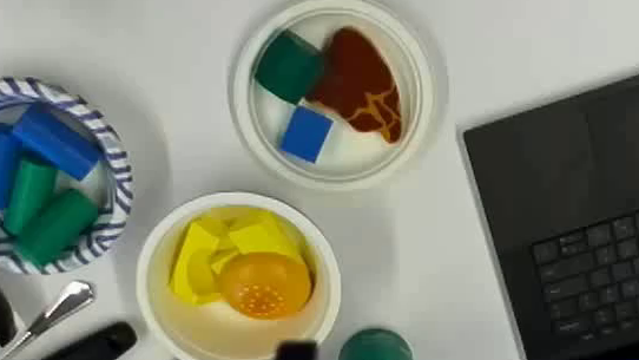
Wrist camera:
Suppose the image is a map with north at the bottom. Is the green block at (x=288, y=66) north of the blue block at (x=305, y=133)?
Options: yes | no
no
If the picture loses rows of pixels from its bottom, does the green block at (x=288, y=66) outlast the blue block at (x=305, y=133)?
Options: no | yes
yes
